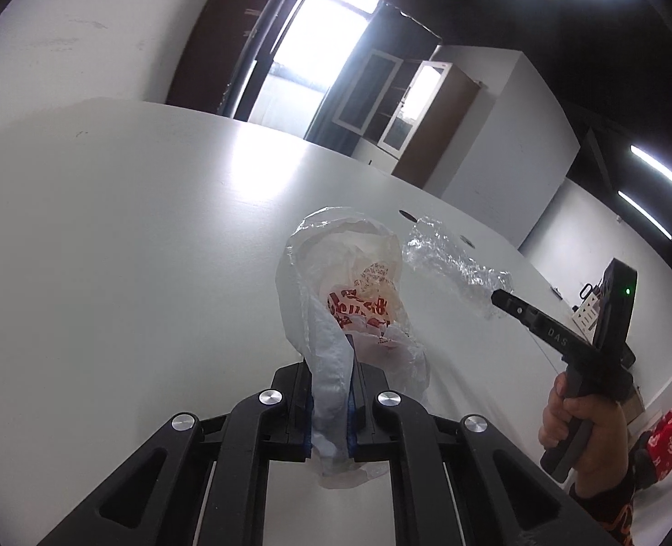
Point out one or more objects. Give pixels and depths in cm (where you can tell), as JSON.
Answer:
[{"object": "white plastic bag", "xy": [352, 291], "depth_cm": 14.4}, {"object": "crumpled clear plastic wrap", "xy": [448, 259]}, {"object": "white table", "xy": [119, 227], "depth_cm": 22.7}]

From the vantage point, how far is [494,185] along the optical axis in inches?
92.38

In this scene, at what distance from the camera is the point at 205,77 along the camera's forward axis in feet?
5.19

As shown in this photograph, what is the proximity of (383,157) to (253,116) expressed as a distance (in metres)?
1.67

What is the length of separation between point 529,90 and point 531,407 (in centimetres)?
281.4

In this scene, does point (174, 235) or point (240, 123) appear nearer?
point (174, 235)

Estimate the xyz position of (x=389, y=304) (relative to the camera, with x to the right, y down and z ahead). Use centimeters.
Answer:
(2.9, 1.7, 15.0)

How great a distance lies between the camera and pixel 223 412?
0.16m

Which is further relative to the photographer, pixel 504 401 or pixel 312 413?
pixel 504 401

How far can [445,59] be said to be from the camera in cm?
233.1

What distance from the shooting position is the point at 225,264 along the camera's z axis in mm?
265

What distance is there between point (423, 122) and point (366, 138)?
0.82 m

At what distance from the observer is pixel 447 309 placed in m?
0.42

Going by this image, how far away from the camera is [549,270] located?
13.254 ft

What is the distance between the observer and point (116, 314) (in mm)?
163

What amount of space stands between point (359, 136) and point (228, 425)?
327.5 cm

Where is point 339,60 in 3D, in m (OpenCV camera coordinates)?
(0.055, -2.498, 2.621)

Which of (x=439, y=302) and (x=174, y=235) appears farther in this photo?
(x=439, y=302)
